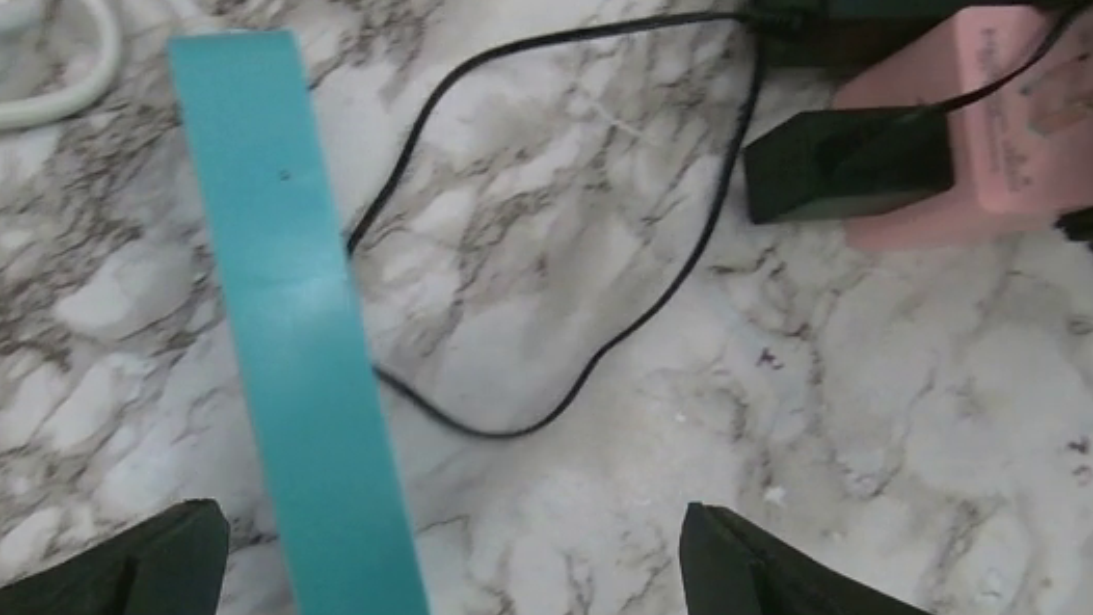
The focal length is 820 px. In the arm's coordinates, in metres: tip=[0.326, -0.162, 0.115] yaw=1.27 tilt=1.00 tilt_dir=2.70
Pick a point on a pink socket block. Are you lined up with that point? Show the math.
Pink socket block: at (1042, 152)
Going straight down, the gripper lands at: (413, 523)
Gap right in the image ≈ 0.182 m
Gap up in the image ≈ 0.108 m
Image right, in the arm's axes = (cos(yaw), sin(yaw)) = (cos(1.27), sin(1.27)) = (0.296, 0.955)
Image up, in the arm's axes = (-sin(yaw), cos(yaw)) = (-0.955, 0.296)
Move = gap right × image right + gap up × image up = 0.182 × (0.296, 0.955) + 0.108 × (-0.955, 0.296) = (-0.049, 0.206) m
New position = tip + move = (0.326, -0.162) + (-0.049, 0.206) = (0.277, 0.044) m
Length of the move = √((-0.049)² + 0.206²) = 0.212 m
Lined up (within 0.02 m)? 0.212 ≥ 0.02, so no
